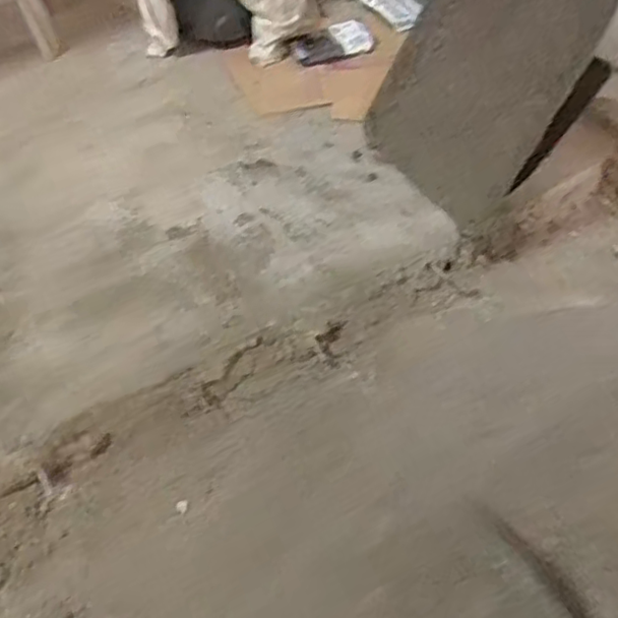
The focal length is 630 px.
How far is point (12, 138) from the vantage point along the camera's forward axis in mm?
978

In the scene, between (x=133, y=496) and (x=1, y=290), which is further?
(x=1, y=290)

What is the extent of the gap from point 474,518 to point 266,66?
804mm

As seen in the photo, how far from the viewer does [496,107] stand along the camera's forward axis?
79.4 centimetres

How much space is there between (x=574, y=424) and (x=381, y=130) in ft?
1.60

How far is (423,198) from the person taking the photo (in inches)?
34.56

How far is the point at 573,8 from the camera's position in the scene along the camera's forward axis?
69.7 cm

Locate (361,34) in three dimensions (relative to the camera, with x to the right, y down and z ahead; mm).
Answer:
(93, -486, 1117)

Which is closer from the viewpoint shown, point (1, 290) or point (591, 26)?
point (591, 26)

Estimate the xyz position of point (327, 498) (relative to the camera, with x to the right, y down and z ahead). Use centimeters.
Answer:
(2.0, 20.2, 67.3)

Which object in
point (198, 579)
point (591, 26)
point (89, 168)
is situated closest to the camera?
point (198, 579)

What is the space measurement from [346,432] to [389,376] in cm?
9.5

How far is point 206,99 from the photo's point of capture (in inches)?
40.43

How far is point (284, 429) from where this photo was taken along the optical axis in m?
0.71

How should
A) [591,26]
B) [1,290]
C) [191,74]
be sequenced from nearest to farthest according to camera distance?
[591,26] < [1,290] < [191,74]

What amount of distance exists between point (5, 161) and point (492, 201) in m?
0.70

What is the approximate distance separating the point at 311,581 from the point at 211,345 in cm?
27.6

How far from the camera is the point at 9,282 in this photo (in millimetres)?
778

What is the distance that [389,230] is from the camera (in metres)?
0.85

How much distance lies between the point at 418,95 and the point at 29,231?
1.837 feet

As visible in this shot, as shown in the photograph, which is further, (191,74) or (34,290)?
(191,74)

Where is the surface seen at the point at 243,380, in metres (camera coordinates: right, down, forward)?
(-0.076, 0.083, 0.728)

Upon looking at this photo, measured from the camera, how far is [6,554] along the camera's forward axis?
2.053ft
